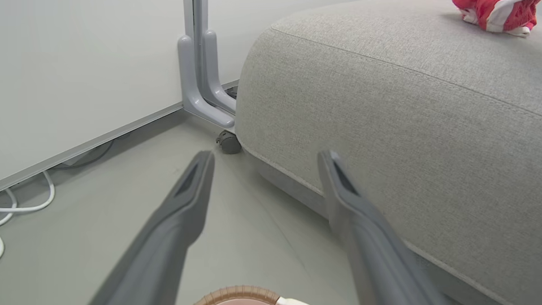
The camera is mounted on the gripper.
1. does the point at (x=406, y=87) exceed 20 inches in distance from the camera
no
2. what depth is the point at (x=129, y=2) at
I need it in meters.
0.495 meters
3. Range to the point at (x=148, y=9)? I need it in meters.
0.530 meters
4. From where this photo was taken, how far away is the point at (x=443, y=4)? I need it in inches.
20.4 inches
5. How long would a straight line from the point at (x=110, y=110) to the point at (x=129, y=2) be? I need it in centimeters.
21.7 centimeters
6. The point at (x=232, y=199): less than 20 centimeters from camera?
no
